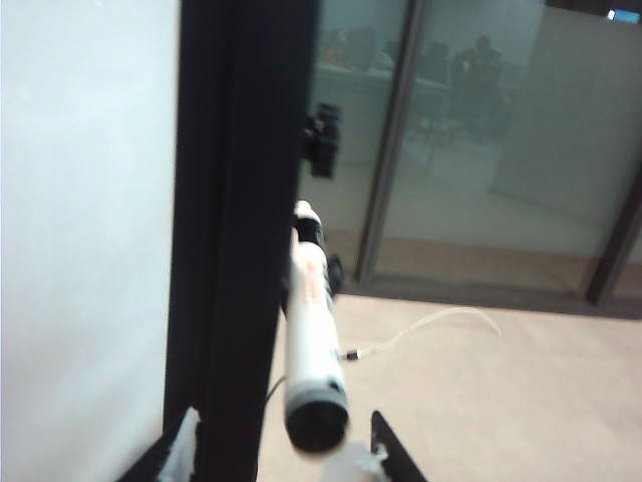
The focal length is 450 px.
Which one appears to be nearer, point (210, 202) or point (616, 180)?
point (210, 202)

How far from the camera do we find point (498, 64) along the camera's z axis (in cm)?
154.5

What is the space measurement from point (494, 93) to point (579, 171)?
0.476 meters

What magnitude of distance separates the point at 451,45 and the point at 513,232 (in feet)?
2.511

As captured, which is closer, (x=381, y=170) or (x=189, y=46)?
(x=189, y=46)

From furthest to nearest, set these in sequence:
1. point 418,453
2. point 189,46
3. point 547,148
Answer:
point 547,148, point 418,453, point 189,46

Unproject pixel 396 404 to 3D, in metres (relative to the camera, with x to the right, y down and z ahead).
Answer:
(0.210, 0.493, 1.370)

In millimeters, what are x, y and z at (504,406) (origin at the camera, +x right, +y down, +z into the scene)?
(561, 527, 1450)

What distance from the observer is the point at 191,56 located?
0.410ft

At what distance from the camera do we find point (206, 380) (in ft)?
0.525

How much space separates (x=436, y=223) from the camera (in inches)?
70.30

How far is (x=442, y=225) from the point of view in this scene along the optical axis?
5.873ft

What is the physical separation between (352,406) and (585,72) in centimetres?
136.1

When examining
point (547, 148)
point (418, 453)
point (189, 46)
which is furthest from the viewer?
point (547, 148)

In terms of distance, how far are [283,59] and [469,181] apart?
170.3 cm

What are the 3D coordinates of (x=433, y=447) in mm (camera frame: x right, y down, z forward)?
(292, 566, 1250)

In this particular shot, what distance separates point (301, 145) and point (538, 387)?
169.4 cm

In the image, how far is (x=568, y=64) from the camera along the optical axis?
1563mm

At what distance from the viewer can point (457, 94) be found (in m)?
1.578

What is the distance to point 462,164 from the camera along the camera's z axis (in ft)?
5.540

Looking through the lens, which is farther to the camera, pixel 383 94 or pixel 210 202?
pixel 383 94

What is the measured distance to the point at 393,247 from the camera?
1.814 meters

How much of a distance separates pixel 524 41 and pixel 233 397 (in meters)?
1.681
